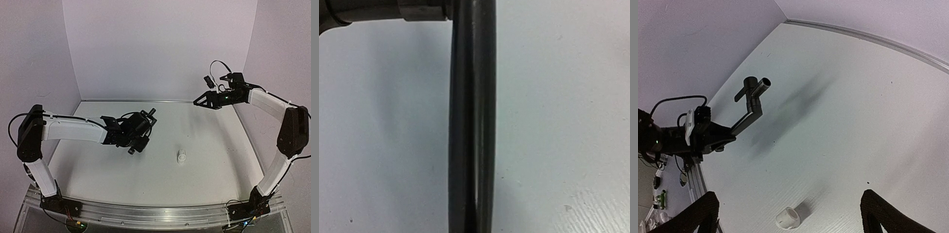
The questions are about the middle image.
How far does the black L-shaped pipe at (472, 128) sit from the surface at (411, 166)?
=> 17 cm
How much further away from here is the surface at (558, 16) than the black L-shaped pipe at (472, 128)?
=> 16 cm
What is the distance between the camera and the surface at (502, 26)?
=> 24 cm
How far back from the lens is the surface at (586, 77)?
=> 21 cm
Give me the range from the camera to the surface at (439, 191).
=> 21 cm
